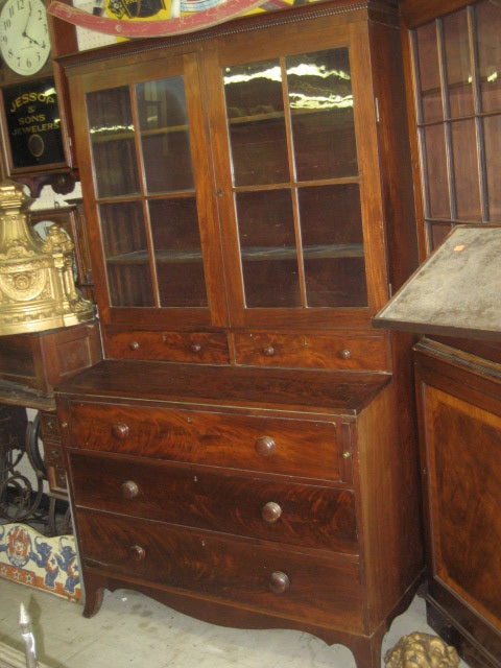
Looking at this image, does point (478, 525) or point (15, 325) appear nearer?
point (478, 525)

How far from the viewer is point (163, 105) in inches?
105

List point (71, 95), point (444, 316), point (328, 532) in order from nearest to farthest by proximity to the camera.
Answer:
point (444, 316) < point (328, 532) < point (71, 95)

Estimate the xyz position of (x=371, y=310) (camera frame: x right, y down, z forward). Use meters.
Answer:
(0.39, -0.08, 2.48)

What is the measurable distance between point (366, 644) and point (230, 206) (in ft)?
4.91

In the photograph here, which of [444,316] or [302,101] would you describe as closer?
[444,316]

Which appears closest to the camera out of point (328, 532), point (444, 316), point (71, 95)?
point (444, 316)

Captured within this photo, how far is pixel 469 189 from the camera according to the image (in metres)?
2.46

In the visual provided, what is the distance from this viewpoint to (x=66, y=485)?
10.6 ft

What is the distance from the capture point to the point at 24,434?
3.75 metres

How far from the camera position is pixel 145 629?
114 inches

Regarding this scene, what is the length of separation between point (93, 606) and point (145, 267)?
1348mm

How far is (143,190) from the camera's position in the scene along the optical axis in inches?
109

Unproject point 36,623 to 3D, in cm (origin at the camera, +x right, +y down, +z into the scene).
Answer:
(-84, 113, 298)

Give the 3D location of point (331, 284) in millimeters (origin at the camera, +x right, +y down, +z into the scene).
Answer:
(269, -165, 2531)

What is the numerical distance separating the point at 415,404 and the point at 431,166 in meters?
0.81

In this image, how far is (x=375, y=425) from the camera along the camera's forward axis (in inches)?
94.0

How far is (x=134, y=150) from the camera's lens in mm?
2766

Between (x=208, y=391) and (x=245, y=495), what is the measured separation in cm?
36

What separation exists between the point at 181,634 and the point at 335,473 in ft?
3.32

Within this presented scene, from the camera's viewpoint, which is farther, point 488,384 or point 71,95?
point 71,95

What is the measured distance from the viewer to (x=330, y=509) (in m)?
2.35

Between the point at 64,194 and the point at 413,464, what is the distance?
2.01 metres
